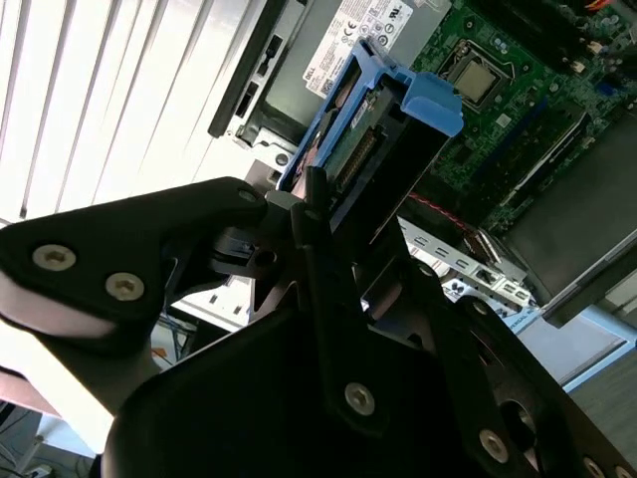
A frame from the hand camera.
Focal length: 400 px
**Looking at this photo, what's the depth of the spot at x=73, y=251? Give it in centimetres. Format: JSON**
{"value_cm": 7.1}

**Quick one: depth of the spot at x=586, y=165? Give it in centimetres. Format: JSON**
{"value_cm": 42.7}

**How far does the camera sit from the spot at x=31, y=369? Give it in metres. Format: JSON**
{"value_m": 0.069}

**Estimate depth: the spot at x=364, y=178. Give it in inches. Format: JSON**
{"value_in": 5.2}

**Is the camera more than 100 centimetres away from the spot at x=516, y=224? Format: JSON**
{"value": false}

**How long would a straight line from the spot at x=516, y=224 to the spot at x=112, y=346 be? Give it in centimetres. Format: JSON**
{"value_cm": 50.3}

